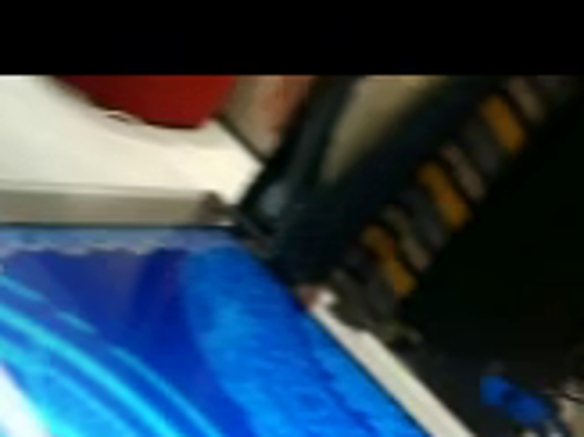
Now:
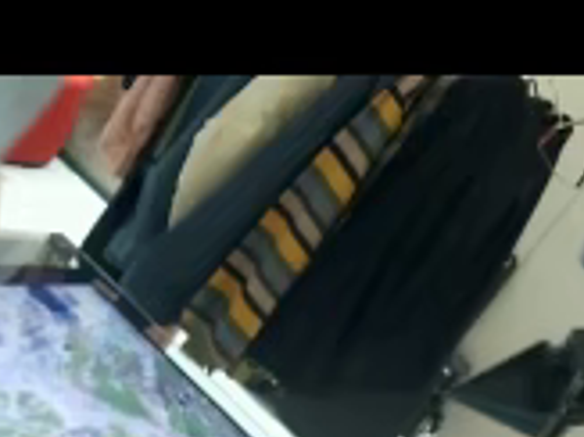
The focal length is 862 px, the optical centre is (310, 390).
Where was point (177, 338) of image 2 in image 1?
[323, 298]
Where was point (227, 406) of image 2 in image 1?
[368, 366]
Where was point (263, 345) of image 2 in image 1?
[408, 304]
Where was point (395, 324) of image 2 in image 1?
[551, 279]
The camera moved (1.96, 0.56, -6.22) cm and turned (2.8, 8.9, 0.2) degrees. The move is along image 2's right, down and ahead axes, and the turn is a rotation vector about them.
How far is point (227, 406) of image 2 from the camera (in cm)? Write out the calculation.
In image 1: (368, 366)
Lens distortion: small
Corrected for the turn = (368, 366) rotated by (-2.8, -8.9, -0.2) degrees = (234, 408)
Parallax in x = 234 - 227 = 7 px, too small to triangulate
Depth by eye ≈ 120.1 cm
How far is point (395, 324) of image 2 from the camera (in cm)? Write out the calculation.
In image 1: (551, 279)
Lens distortion: small
Corrected for the turn = (551, 279) rotated by (-2.8, -8.9, -0.2) degrees = (410, 324)
Parallax in x = 410 - 395 = 15 px
Pixels from centre = 410 - 310 = 100 px
Depth = (focal length × move right - pixels from centre × move ahead) / parallax = (862 × 1.96 - 100 × (-6.22)) / 15 = (1689.52 - (-622)) / 15 = 2311.52 / 15 = 154.1 cm
